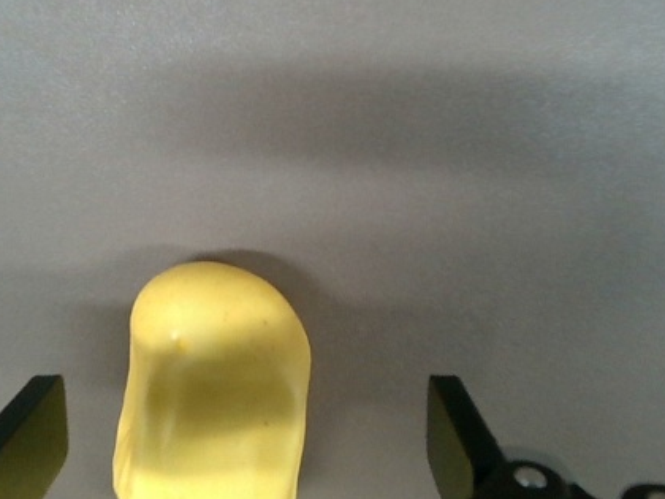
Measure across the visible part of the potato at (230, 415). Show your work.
Real size ≈ 5.0 cm
Edges: (123, 403), (307, 425)
Size in pixels = √((307 - 123)² + (425 - 403)²) = 185 px
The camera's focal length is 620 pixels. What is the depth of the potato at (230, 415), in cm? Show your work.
Depth = focal length × real size / size in pixels = 620 × 5.0 / 185 = 16.8 cm
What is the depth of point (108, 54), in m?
0.180
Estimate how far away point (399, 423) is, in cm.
20.0
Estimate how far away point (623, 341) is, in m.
0.196
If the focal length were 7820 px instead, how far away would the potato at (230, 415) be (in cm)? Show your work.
Depth = focal length × real size / size in pixels = 7820 × 5.0 / 185 = 211.4 cm
